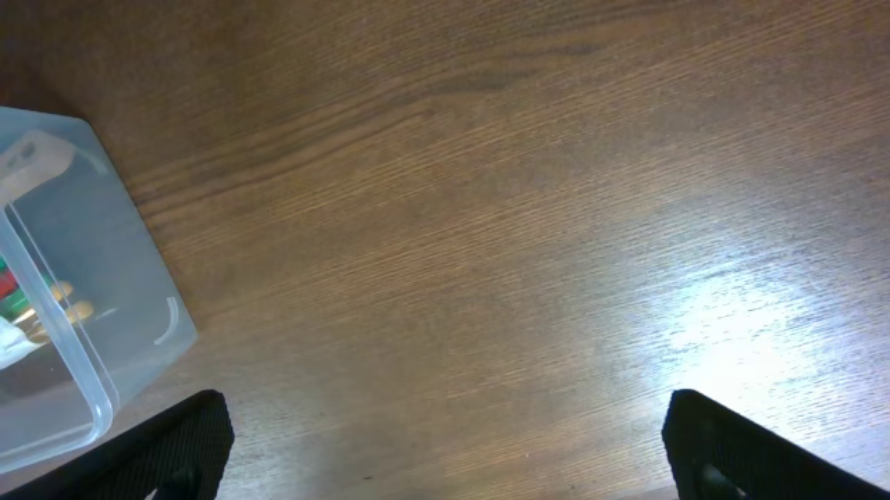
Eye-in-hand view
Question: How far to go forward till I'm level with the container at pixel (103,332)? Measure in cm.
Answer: 12.3 cm.

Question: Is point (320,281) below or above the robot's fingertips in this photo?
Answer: Above.

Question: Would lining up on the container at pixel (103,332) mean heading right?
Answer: Nope.

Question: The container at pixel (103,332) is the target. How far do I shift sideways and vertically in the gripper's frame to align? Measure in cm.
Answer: Left by 17.9 cm, down by 6.7 cm.

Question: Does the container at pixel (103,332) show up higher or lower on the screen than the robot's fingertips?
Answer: Higher.

